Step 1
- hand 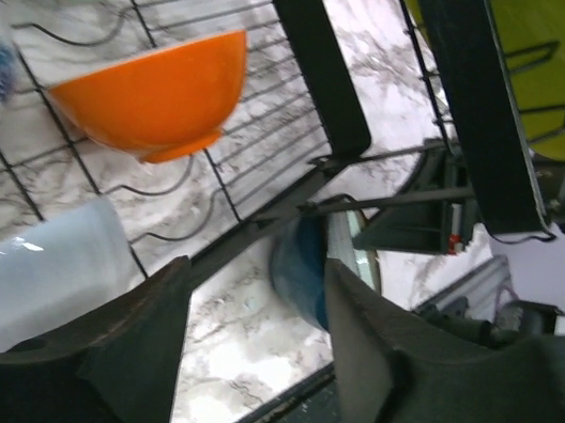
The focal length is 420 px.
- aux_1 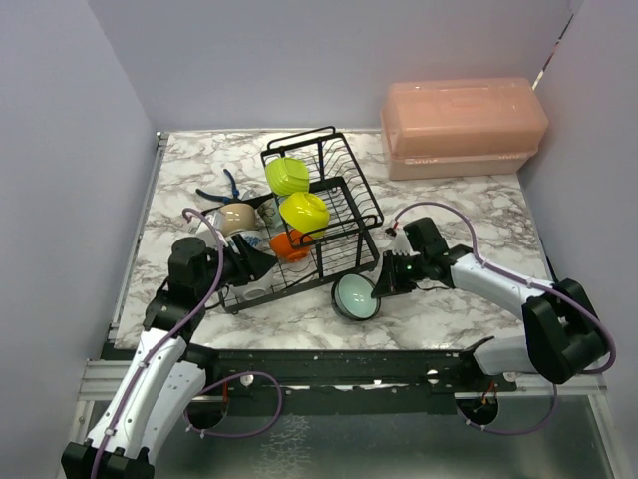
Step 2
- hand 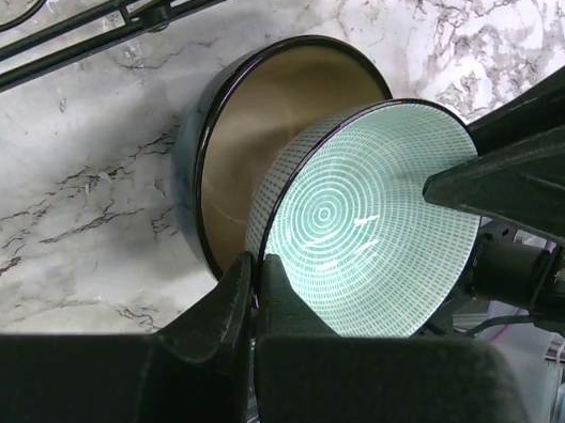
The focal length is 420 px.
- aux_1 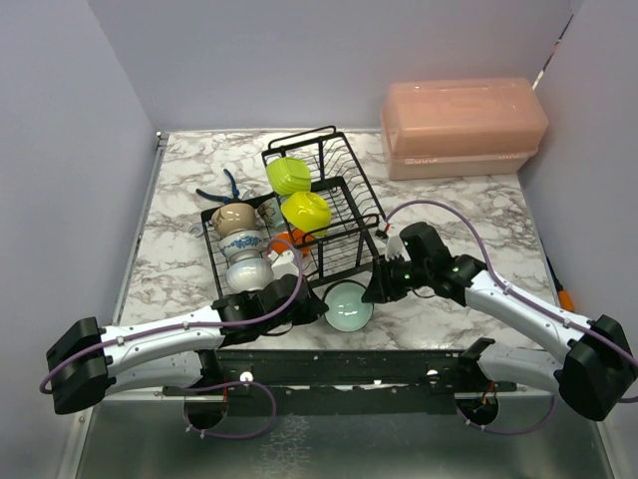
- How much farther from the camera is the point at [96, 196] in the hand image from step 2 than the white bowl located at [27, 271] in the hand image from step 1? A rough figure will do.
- 5 cm
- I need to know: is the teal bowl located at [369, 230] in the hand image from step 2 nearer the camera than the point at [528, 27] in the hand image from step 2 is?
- Yes
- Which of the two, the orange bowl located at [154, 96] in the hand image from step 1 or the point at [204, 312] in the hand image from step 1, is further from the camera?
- The point at [204, 312] in the hand image from step 1
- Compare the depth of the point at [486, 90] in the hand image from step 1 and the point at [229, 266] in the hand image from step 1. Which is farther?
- The point at [229, 266] in the hand image from step 1
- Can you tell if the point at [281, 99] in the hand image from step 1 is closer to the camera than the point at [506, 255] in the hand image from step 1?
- Yes
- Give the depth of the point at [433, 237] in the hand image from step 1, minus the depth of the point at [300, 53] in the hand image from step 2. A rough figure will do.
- 21 cm
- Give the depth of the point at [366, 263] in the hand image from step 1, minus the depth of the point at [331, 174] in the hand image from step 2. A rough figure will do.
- 22 cm
